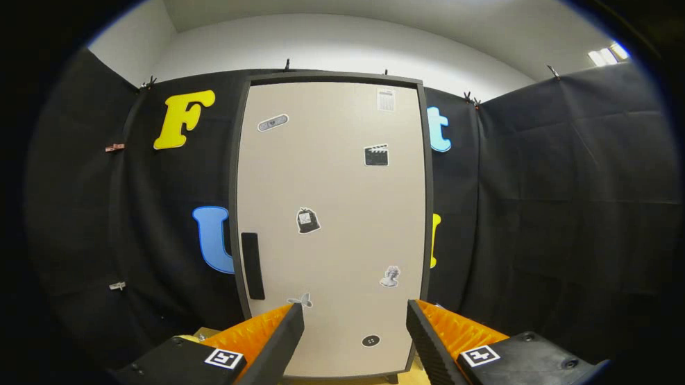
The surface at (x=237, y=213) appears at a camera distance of 37.6 centimetres.
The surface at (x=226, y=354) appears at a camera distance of 6.4 centimetres.
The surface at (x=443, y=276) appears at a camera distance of 108.4 centimetres.
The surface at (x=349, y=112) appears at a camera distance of 40.7 centimetres.
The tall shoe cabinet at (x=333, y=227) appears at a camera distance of 39.1 centimetres.
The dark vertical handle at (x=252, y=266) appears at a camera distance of 36.7 centimetres.
